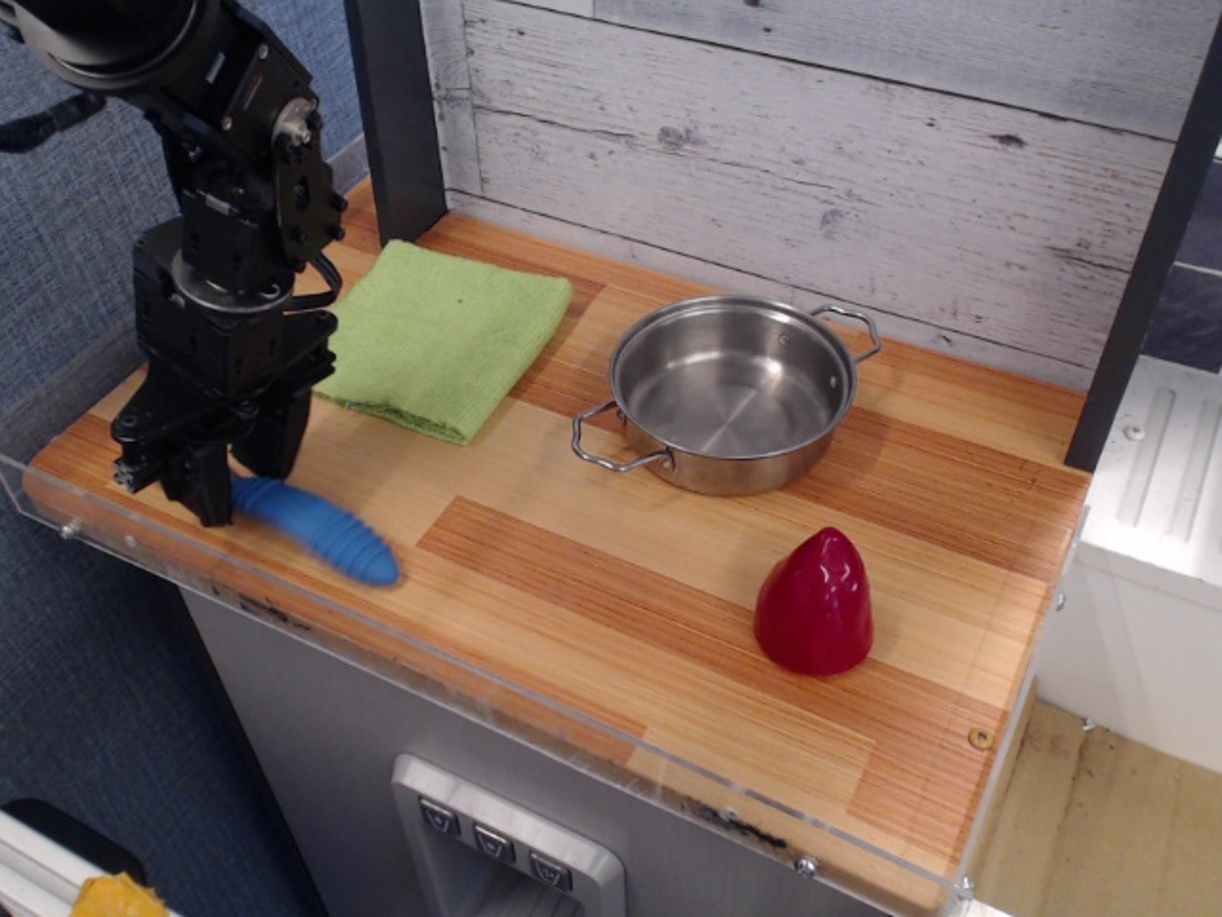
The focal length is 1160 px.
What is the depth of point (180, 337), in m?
0.411
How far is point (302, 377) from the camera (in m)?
0.455
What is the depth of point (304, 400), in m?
0.457
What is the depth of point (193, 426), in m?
0.419
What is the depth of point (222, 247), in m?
0.378
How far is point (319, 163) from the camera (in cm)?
37.2
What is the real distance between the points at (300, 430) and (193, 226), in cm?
11.1
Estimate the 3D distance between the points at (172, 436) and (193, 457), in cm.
1.1
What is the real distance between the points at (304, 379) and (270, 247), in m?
0.082
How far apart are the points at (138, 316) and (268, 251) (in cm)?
7.0
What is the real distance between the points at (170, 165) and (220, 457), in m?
0.110
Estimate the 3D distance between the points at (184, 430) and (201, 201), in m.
0.088
